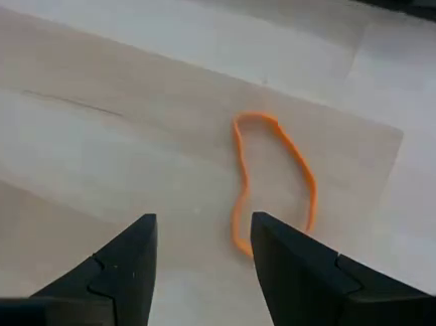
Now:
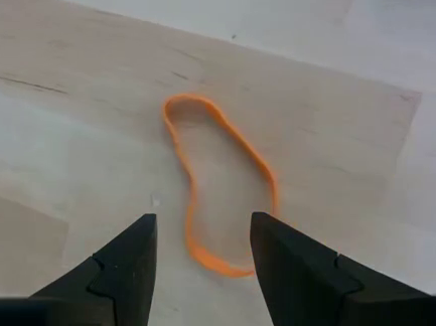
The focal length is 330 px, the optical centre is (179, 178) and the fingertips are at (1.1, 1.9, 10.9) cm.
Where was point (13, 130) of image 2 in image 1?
[77, 145]
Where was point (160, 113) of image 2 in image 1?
[229, 128]
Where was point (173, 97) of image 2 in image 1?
[243, 114]
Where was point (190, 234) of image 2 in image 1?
[240, 228]
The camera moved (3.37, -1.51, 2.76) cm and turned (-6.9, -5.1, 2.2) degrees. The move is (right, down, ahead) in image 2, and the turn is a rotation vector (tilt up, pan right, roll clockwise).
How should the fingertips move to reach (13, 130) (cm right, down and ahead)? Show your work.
Same point in image 1: (77, 145)
Lens distortion: small
With the camera's turn undone = (77, 145) rotated by (6.9, 5.1, -2.2) degrees = (105, 109)
Disparity in x = 105 - 13 = 92 px
Pixels from centre = 105 - 179 = -74 px
Depth = (focal length · move right - pixels from centre · move ahead) / disparity = (330 · 3.37 - (-74) · 2.76) / 92 = (1112.1 - (-204.24)) / 92 = 1316.34 / 92 = 14.3 cm
Right of the camera = (x - centre x) · depth / focal length = (13 - 179) · 14.3 / 330 = -7.2 cm
Down from the camera = (y - centre y) · depth / focal length = (130 - 178) · 14.3 / 330 = -2.1 cm
From the fingertips = (right, down, depth) - fingertips = (-7.2, -2.1, 14.3) - (1.1, 1.9, 10.9) = (-8.3, -4.0, 3.4) cm
Is that point where the fingertips would close? no
